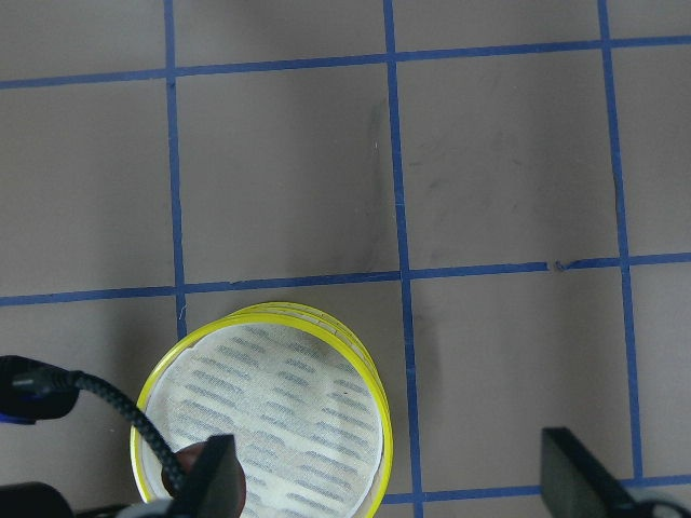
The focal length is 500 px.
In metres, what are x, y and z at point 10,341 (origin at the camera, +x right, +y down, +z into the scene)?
(-0.374, 0.094, 0.543)

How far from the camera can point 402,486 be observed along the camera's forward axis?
0.537 meters

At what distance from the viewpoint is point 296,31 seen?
54.9 cm

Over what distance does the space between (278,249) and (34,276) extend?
0.269m

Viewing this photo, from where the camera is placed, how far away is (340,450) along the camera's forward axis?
451 mm

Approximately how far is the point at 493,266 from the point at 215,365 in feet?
1.002

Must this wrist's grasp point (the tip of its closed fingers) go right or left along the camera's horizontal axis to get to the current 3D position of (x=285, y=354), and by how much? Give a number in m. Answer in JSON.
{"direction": "left", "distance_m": 0.071}

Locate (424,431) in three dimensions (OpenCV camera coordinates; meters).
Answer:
(0.079, 0.190, 0.539)

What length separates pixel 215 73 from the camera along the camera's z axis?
0.549 metres

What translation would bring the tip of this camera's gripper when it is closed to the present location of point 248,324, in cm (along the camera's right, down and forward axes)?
(-10.5, 0.3, 29.6)

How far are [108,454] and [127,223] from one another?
252 mm

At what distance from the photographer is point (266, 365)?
17.91 inches

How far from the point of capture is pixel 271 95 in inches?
21.57

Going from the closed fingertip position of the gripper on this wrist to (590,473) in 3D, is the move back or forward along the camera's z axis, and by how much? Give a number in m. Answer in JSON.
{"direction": "back", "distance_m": 0.041}

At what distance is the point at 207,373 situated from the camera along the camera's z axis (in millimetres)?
455

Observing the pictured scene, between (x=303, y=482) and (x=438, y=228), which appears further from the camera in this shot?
(x=438, y=228)

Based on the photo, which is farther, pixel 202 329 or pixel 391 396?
pixel 391 396

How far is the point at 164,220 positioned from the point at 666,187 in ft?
1.803

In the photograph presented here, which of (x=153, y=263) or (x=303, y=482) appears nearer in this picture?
(x=303, y=482)

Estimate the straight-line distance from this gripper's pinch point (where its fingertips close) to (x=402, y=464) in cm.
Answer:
41.5

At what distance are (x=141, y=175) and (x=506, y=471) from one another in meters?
0.511

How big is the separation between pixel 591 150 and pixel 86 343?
0.589 m

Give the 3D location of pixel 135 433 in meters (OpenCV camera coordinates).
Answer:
(-0.182, 0.150, 0.420)

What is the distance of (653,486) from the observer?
0.536 meters

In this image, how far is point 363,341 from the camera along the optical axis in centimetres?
54.2
